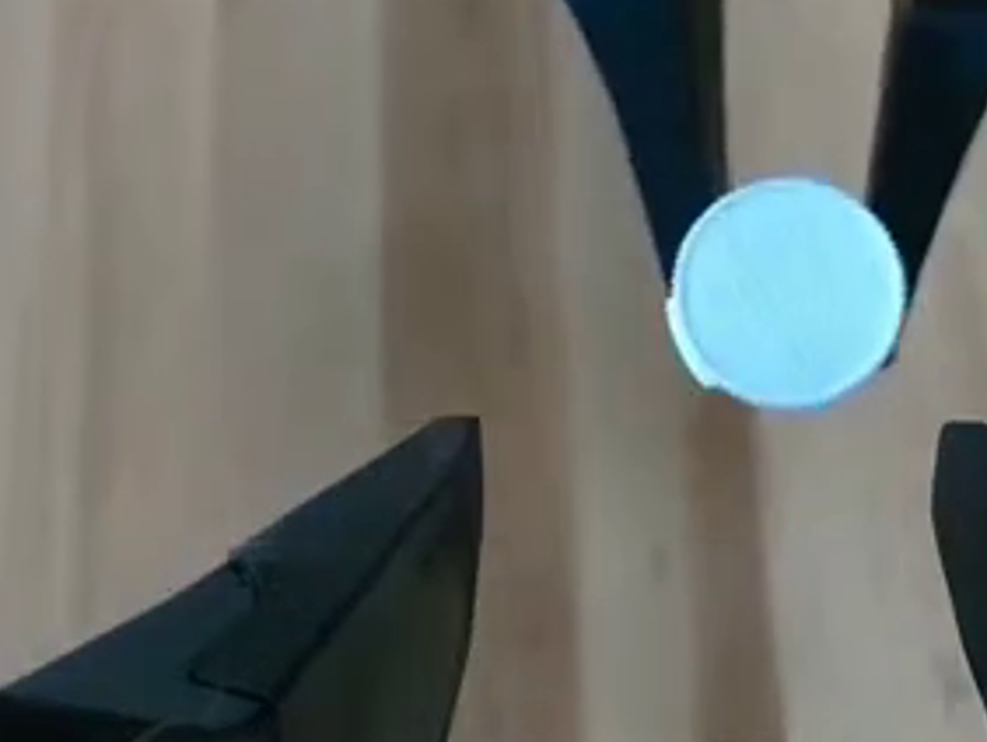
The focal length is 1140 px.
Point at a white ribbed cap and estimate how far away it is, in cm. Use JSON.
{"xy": [785, 306], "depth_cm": 12.2}
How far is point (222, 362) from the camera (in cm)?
26.8
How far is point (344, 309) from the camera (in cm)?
27.2
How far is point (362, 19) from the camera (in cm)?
29.7
